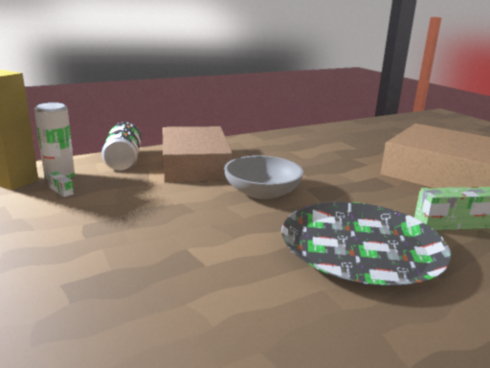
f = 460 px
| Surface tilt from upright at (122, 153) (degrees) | 0 deg |
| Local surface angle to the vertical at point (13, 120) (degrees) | 0 deg |
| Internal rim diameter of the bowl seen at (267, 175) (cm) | 13 centimeters |
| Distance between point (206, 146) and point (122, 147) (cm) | 16 centimeters |
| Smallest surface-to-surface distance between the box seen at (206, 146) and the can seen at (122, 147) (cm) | 5 centimeters |
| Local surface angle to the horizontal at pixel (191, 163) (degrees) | 90 deg |
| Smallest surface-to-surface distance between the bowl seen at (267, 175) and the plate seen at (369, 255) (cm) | 5 centimeters |
